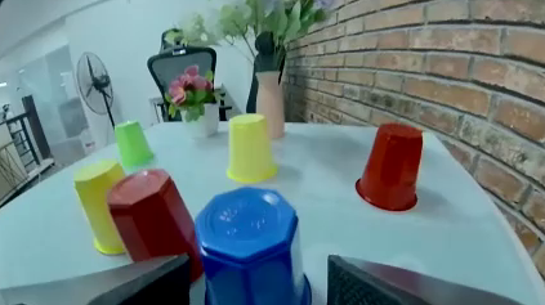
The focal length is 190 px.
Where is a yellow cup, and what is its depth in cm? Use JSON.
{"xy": [249, 156], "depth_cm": 24.4}
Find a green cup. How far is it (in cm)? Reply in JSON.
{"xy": [134, 151], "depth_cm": 33.2}
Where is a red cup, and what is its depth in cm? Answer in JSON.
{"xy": [387, 183], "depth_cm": 17.3}
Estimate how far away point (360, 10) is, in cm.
50.0
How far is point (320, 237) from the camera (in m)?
0.162
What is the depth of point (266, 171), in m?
0.256
